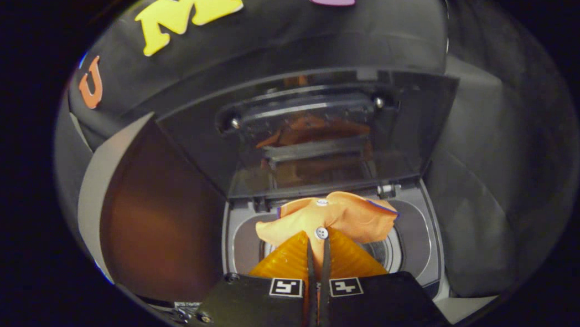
* **range the grey top-loading washing machine @ x=423, y=235 to the spot at pixel x=447, y=216:** 0.500 m
* **farther item, the spot at pixel x=463, y=150 vs the grey top-loading washing machine @ x=423, y=235:** the spot at pixel x=463, y=150
* **more distant of the spot at pixel x=219, y=190 / the spot at pixel x=224, y=170:** the spot at pixel x=219, y=190
